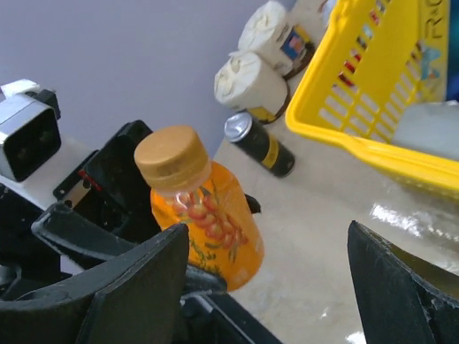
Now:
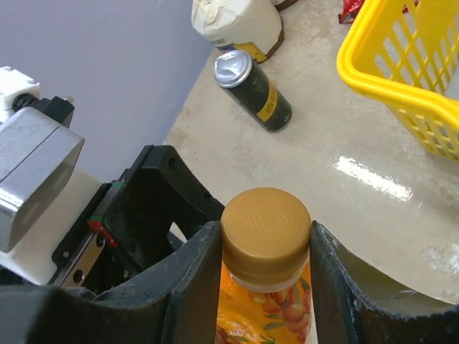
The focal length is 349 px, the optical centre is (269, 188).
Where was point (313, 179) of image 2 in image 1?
[311, 215]
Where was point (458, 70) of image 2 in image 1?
[403, 116]
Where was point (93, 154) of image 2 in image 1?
hidden
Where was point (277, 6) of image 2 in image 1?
[284, 76]
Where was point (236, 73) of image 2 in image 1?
[240, 130]
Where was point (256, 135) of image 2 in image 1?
[267, 181]
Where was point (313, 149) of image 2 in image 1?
[311, 190]
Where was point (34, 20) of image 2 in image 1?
[99, 102]
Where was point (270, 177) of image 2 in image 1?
[277, 215]
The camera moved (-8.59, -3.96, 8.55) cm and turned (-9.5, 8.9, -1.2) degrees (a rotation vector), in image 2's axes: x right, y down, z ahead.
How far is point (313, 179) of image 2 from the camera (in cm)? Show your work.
In image 1: (311, 215)
Lens distortion: small
Without the rotation = (311, 215) rotated by (9.5, -8.9, 1.2) degrees = (257, 157)
Parallax in x = 257 − 313 = -56 px
Pixels from centre = 257 − 269 = -12 px
Depth = (focal length × move right − pixels from centre × move ahead) ÷ parallax = (349 × (-8.59) − (-12) × 8.55) ÷ (-56) = (-2997.91 − (-102.6)) ÷ (-56) = -2895.31 ÷ (-56) = 51.7 cm
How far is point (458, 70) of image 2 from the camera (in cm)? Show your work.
In image 1: (403, 116)
Lens distortion: small
Without the rotation = (403, 116) rotated by (9.5, -8.9, 1.2) degrees = (351, 60)
Parallax in x = 351 − 458 = -107 px
Pixels from centre = 351 − 269 = 82 px
Depth = (focal length × move right − pixels from centre × move ahead) ÷ parallax = (349 × (-8.59) − 82 × 8.55) ÷ (-107) = (-2997.91 − 701.1) ÷ (-107) = -3699.01 ÷ (-107) = 34.6 cm
